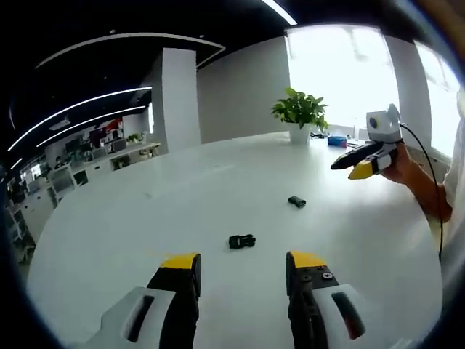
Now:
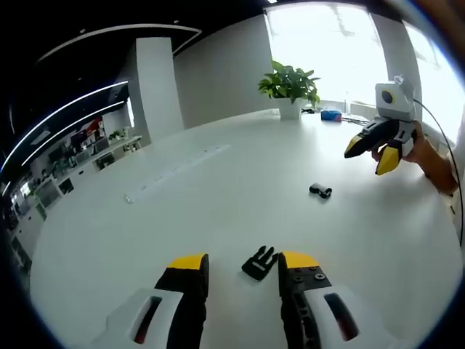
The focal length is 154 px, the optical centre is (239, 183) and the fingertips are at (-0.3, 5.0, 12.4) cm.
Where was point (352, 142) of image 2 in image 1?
[339, 158]
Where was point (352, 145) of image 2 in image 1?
[338, 159]
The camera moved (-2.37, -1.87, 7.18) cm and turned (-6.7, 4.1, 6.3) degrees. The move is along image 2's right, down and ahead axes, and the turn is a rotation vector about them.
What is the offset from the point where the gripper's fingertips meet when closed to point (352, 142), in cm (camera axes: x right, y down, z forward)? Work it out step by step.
Match in image 1: (339, 158)
Lens distortion: too large to triangulate
Depth by eye ≈ 21.5 cm
Right of the camera ≈ 20.3 cm
Down from the camera ≈ -7.5 cm
Offset = (right, down, depth) - fingertips = (20.3, -7.5, 21.5) - (-0.3, 5.0, 12.4) = (20.6, -12.5, 9.1) cm
Between the fingers? no
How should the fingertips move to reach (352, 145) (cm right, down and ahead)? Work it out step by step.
Match in image 1: (338, 159)
Lens distortion: too large to triangulate
Depth by eye ≈ 21.1 cm
Right of the camera ≈ 20.0 cm
Down from the camera ≈ -6.8 cm
Offset = (right, down, depth) - fingertips = (20.0, -6.8, 21.1) - (-0.3, 5.0, 12.4) = (20.3, -11.8, 8.7) cm
Between the fingers? no
